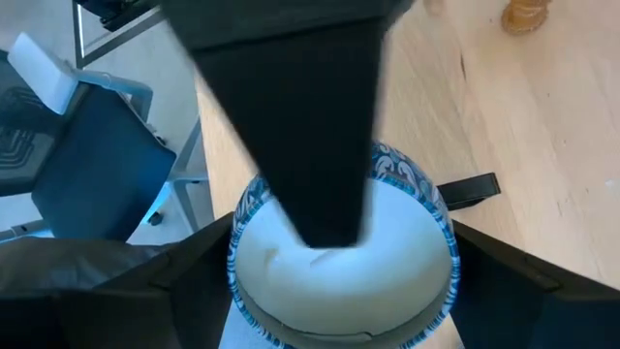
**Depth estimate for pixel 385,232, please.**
approximately 80 millimeters

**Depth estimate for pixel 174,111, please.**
approximately 1608 millimeters

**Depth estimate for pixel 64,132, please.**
approximately 1105 millimeters

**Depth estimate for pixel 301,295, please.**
approximately 87 millimeters

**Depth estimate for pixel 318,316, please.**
approximately 88 millimeters

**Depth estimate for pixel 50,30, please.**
approximately 2229 millimeters

